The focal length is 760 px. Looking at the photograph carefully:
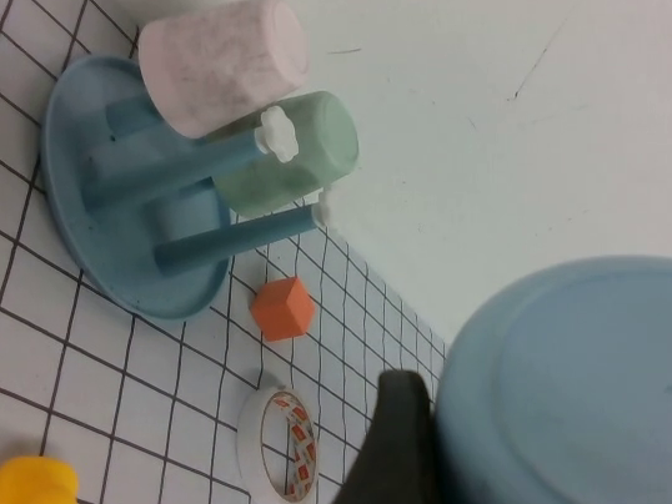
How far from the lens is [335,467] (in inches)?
27.52

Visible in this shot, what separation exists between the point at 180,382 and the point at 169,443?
0.043m

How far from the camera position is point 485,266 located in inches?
35.63

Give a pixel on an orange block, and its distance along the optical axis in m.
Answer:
(281, 310), 0.620 m

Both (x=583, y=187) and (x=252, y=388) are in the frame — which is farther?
(x=583, y=187)

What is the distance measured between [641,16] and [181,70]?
0.355 meters

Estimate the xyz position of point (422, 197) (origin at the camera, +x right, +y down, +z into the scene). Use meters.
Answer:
(0.091, -0.057, 0.792)

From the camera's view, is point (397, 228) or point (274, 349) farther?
point (397, 228)

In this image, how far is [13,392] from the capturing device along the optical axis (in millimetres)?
400

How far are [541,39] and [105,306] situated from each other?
0.390 metres

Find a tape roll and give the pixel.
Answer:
(279, 445)

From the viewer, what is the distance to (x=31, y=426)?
40.4cm

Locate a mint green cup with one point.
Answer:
[304, 159]

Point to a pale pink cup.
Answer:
[224,59]

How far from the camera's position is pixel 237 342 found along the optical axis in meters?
0.603

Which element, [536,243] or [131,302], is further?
[536,243]

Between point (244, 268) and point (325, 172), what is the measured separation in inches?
6.73

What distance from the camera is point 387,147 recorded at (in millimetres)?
722

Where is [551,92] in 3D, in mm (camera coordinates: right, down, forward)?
(186, -138, 654)

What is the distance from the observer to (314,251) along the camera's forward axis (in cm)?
77.9

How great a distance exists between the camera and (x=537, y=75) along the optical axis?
638 mm
